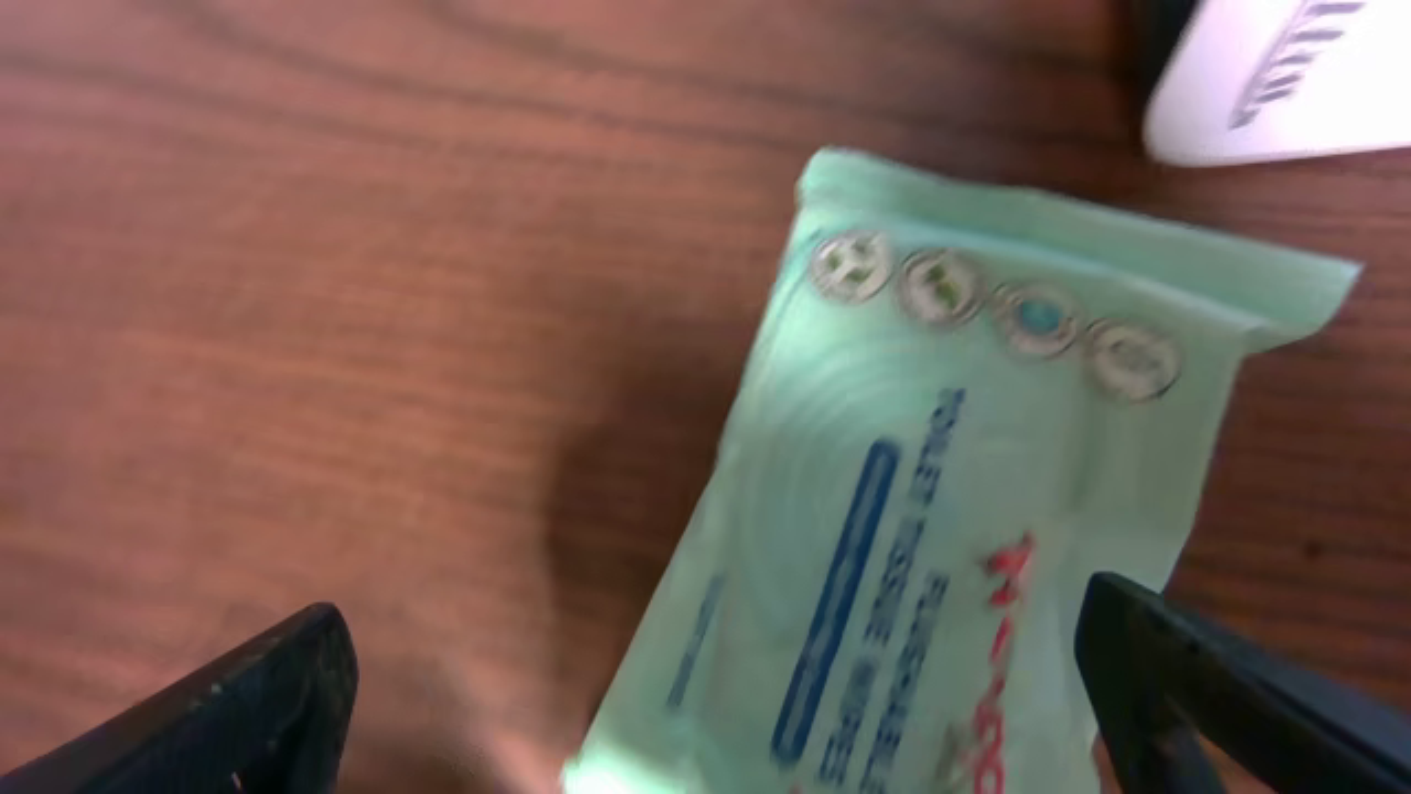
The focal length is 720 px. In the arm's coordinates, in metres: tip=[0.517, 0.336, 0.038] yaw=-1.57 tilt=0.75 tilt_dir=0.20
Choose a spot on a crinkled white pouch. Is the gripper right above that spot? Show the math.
Crinkled white pouch: pixel (1010, 331)
Spot straight below the gripper: (734, 647)
Error right in the image ≈ 0.054 m
Error up in the image ≈ 0.058 m
Image right, in the arm's axes = (cos(yaw), sin(yaw)) = (cos(-1.57), sin(-1.57)) = (0.001, -1.000)
Image up, in the arm's axes = (-sin(yaw), cos(yaw)) = (1.000, 0.001)
Move = error right × image right + error up × image up = 0.054 × (0.001, -1.000) + 0.058 × (1.000, 0.001) = (0.058, -0.054) m
Target = tip + move = (0.517, 0.336) + (0.058, -0.054) = (0.575, 0.282) m
Length of the move = √(0.058² + (-0.054)²) = 0.079 m
Lined up (within 0.02 m)? 0.079 ≥ 0.02, so no
